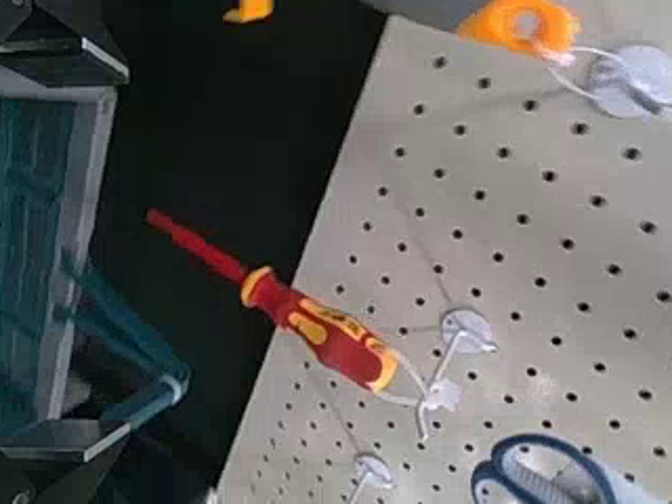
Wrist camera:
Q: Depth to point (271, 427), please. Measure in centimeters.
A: About 44.5 cm
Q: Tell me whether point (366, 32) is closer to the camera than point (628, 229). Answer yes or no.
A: No
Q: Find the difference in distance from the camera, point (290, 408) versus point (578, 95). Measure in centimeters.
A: About 18.9 cm
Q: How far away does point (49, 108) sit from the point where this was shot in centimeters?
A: About 28.0 cm
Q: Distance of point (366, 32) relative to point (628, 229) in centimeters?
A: About 19.7 cm
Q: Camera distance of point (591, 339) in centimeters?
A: About 26.9 cm
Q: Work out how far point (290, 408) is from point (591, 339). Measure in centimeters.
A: About 26.6 cm
